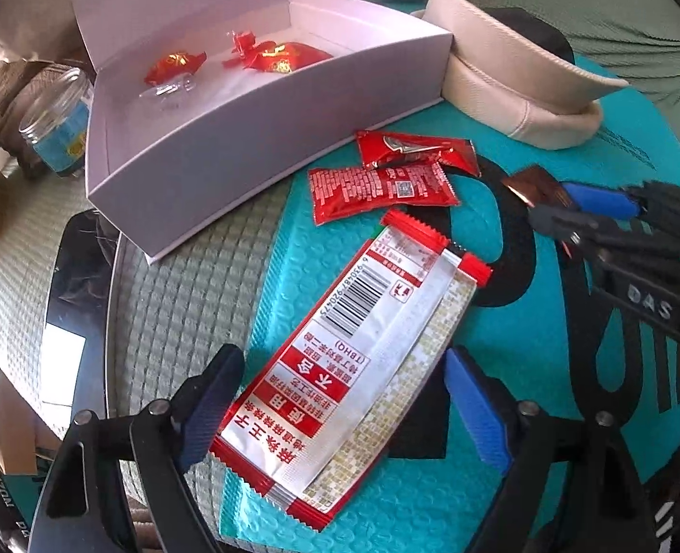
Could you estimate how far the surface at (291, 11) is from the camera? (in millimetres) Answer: 227 mm
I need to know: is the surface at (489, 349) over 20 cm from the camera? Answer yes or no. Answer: no
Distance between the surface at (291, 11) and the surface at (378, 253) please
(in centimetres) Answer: 30.8 cm
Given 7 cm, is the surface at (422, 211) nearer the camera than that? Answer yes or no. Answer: no
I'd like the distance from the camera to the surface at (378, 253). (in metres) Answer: 0.129 m
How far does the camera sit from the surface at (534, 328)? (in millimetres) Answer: 123 mm
